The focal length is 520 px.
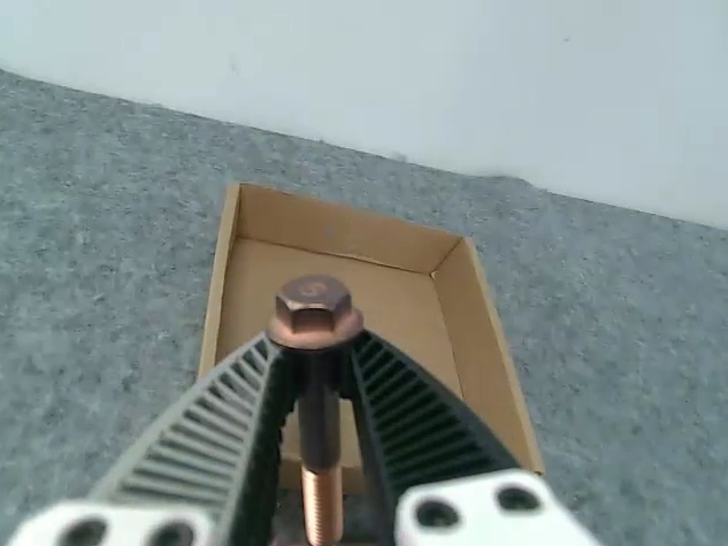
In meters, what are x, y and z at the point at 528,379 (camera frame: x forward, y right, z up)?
(0.317, 0.100, -0.065)

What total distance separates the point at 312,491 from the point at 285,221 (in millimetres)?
221

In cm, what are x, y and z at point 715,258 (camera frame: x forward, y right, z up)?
(53.3, 35.9, 1.5)

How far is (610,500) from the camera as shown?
26.8cm

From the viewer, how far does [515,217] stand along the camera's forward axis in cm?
45.8

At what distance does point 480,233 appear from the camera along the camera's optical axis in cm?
42.2

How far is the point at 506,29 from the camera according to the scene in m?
0.405

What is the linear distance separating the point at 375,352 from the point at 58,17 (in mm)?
379

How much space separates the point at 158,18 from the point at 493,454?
388mm

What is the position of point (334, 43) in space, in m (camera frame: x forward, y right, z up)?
(0.396, -0.023, 0.174)

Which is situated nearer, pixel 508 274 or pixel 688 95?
pixel 508 274

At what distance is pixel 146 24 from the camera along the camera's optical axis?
0.368 metres

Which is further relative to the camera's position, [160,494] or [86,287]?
[86,287]

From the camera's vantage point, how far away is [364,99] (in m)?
0.432

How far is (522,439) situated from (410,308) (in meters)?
0.112

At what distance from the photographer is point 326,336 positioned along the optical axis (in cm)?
10.4

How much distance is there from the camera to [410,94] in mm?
434

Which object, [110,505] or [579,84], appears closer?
[110,505]

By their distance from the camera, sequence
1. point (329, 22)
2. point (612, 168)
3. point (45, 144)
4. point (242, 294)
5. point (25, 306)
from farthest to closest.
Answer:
point (612, 168)
point (329, 22)
point (45, 144)
point (242, 294)
point (25, 306)

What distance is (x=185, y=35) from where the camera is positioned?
14.83 inches

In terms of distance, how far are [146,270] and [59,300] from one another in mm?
45

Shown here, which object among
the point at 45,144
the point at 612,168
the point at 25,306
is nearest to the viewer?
the point at 25,306

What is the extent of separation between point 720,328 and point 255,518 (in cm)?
47.5
